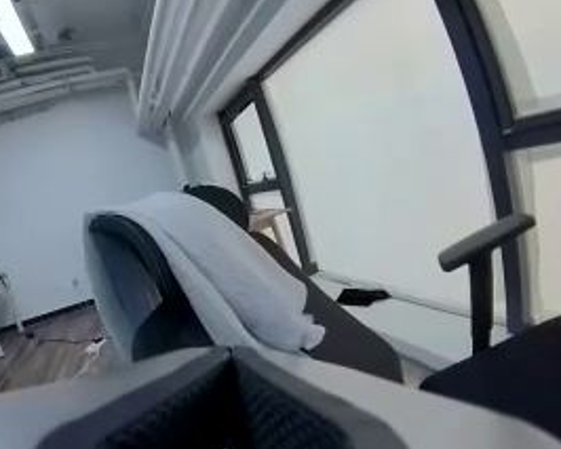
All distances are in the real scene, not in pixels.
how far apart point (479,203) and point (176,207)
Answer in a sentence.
Measured in 3D, the distance from point (479,203) to point (176,207) is 4.3 ft.

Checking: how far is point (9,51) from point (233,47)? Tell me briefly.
The distance of point (9,51) from point (233,47) is about 9.0 ft.

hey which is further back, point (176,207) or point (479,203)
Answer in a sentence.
Seen from the camera, of point (176,207) and point (479,203) the further one is point (479,203).

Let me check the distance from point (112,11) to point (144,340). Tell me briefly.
Point (112,11) and point (144,340) sit about 12.4 ft from each other.

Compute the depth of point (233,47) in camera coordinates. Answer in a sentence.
From the viewpoint of this photo, point (233,47) is 6.3 ft away.

